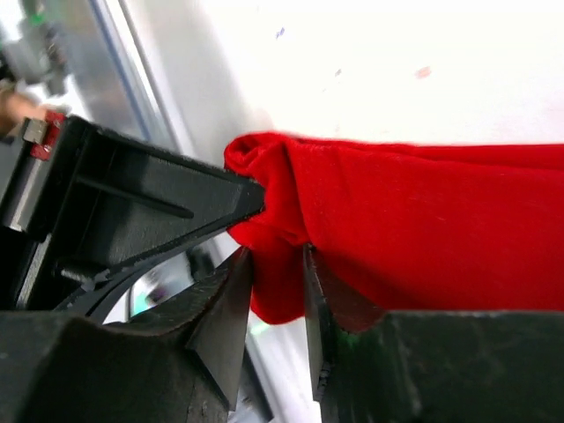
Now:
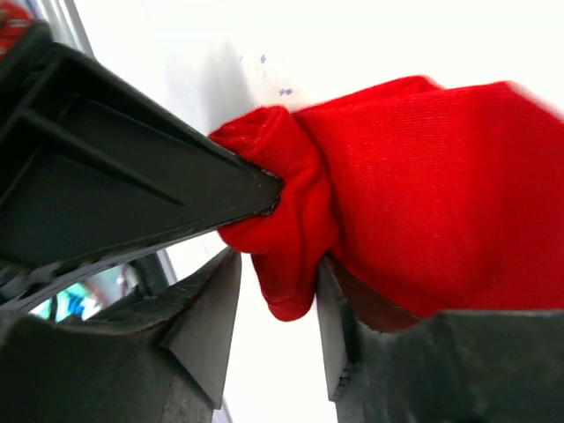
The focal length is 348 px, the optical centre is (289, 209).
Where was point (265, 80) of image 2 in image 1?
[262, 29]
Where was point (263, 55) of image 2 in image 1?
[256, 4]
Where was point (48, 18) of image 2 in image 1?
[125, 65]
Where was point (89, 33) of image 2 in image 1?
[149, 64]
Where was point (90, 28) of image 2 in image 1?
[149, 59]
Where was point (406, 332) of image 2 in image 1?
on the gripper
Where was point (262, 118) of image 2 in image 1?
moved
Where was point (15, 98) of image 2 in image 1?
moved
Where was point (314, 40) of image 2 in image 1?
out of view
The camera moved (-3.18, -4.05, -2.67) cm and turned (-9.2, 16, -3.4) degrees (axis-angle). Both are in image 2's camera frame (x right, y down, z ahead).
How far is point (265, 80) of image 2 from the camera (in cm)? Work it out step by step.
Match in image 1: (262, 29)
Lens distortion: small
Without the rotation = (262, 29) rotated by (9.2, -16, 3.4) degrees = (165, -69)
Parallax in y = -69 - 80 = -149 px
Pixels from centre = -69 - 209 = -278 px
Depth = (focal length · move down - pixels from centre · move ahead) / parallax = (348 · (-4.05) - (-278) · (-2.67)) / (-149) = (-1409.4 - 742.26) / (-149) = -2151.66 / (-149) = 14.4 cm
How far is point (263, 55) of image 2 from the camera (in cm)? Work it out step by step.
Match in image 1: (256, 4)
Lens distortion: small
Without the rotation = (256, 4) rotated by (9.2, -16, 3.4) degrees = (158, -104)
Parallax in y = -104 - 55 = -159 px
Pixels from centre = -104 - 209 = -313 px
Depth = (focal length · move down - pixels from centre · move ahead) / parallax = (348 · (-4.05) - (-313) · (-2.67)) / (-159) = (-1409.4 - 835.71) / (-159) = -2245.11 / (-159) = 14.1 cm
